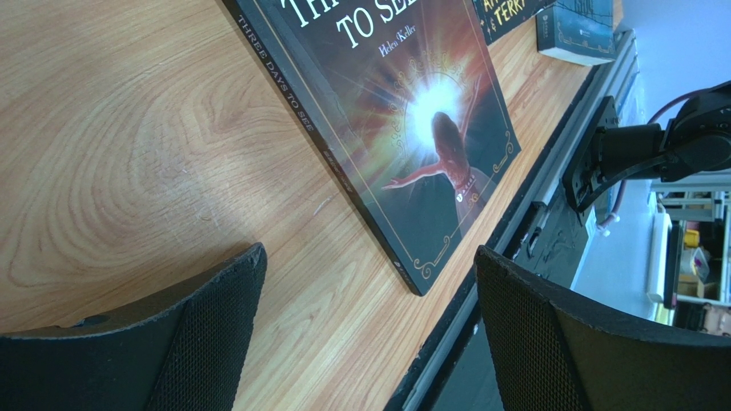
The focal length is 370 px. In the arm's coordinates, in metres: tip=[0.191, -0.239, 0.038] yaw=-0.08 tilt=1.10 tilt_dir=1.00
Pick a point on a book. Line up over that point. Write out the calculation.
Book: pixel (377, 63)
Spot straight below the gripper: (319, 250)
Offset right in the picture ≈ 0.023 m
Offset up in the picture ≈ 0.091 m
Picture right, in the arm's axes = (cos(yaw), sin(yaw)) = (cos(-0.08), sin(-0.08)) = (0.997, -0.080)
Picture up, in the arm's axes = (-sin(yaw), cos(yaw)) = (0.080, 0.997)
Move = offset right * picture right + offset up * picture up = 0.023 * (0.997, -0.080) + 0.091 * (0.080, 0.997) = (0.030, 0.089) m
Goal = tip + move = (0.191, -0.239) + (0.030, 0.089) = (0.221, -0.150) m
Length of the move = sqrt(0.030^2 + 0.089^2) = 0.094 m
Lined up before moving (within 0.02 m)? 0.094 >= 0.02, so no
